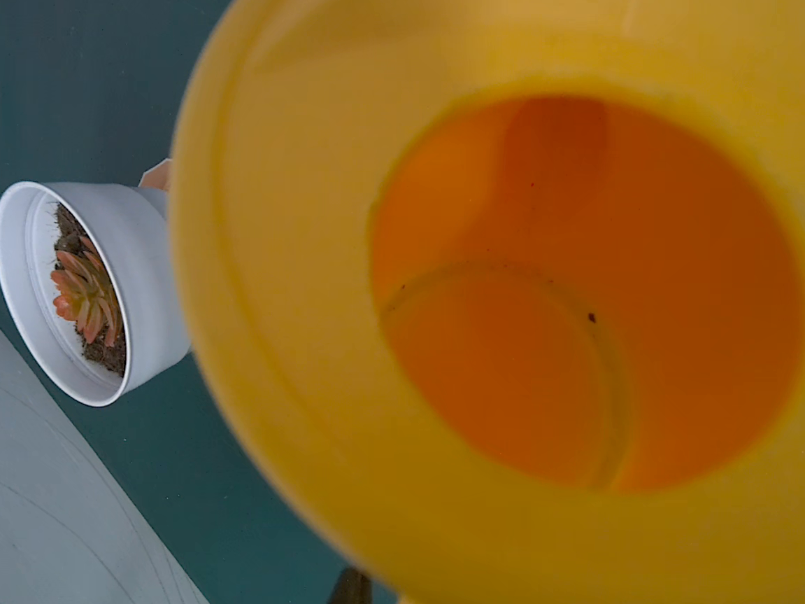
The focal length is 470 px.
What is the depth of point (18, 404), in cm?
62.7
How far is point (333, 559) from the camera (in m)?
0.416
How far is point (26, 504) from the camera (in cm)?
56.1
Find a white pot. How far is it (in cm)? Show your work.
Pixel: (122, 214)
Endpoints: (73, 182), (109, 403)
Span in the image = sqrt((109 - 73)^2 + (403 - 182)^2) = 224 px
True span ≈ 12.9 cm
Depth = focal length * true span / span in the image = 470 * 12.9 / 224 = 27.1 cm
